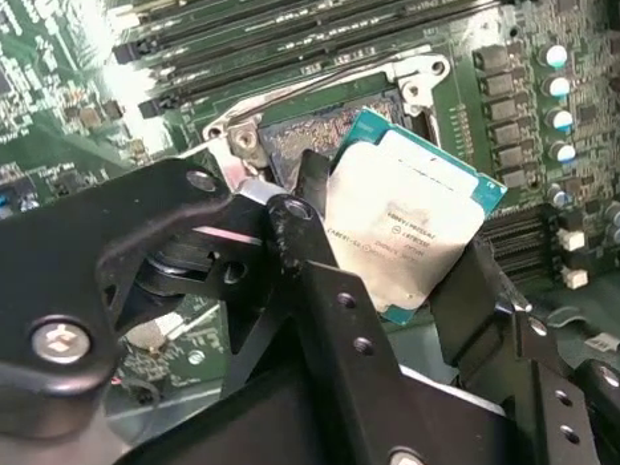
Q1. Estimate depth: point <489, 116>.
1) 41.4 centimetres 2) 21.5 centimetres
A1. 2) 21.5 centimetres

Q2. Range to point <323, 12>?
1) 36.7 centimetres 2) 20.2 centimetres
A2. 2) 20.2 centimetres

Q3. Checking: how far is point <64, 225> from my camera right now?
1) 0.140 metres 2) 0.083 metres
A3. 2) 0.083 metres

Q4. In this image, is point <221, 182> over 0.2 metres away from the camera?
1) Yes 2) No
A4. 2) No

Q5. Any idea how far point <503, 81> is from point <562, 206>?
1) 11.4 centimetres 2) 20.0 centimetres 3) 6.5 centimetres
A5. 3) 6.5 centimetres

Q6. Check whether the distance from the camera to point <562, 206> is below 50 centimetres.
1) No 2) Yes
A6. 2) Yes

